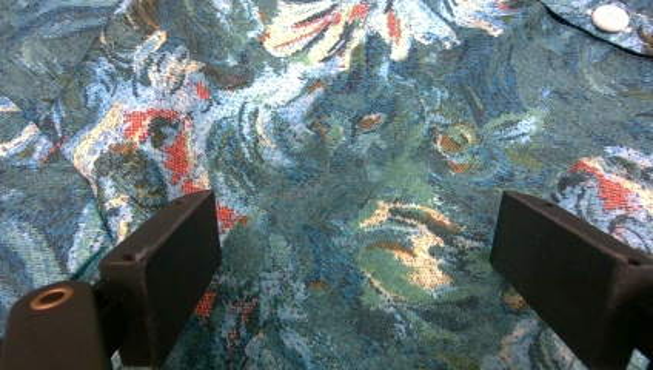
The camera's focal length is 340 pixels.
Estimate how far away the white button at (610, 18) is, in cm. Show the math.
True size: about 1.4 cm
Edges: (592, 18), (629, 18)
Size in pixels = 629 - 592 = 37 px
Distance from the camera = focal length * true size / size in pixels = 340 * 1.4 / 37 = 12.9 cm
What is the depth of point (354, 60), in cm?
13.1
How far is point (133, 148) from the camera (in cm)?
11.8
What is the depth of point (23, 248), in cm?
9.3
